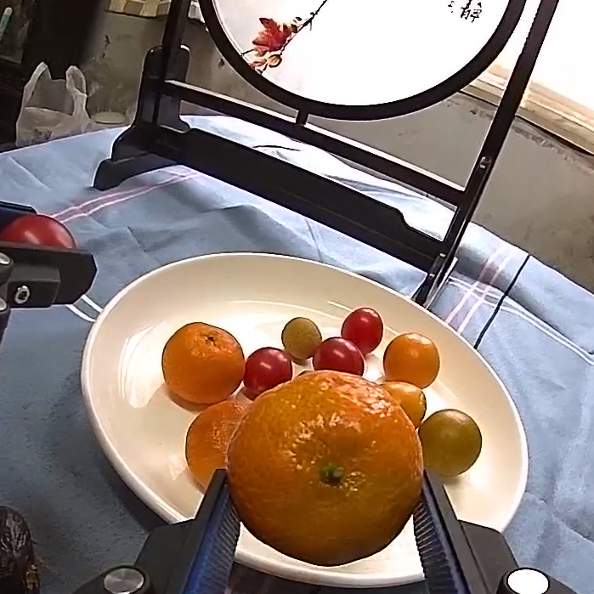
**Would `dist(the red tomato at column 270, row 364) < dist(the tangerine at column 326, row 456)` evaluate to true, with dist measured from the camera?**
no

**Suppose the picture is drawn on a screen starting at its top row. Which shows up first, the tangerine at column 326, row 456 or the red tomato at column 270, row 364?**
the red tomato

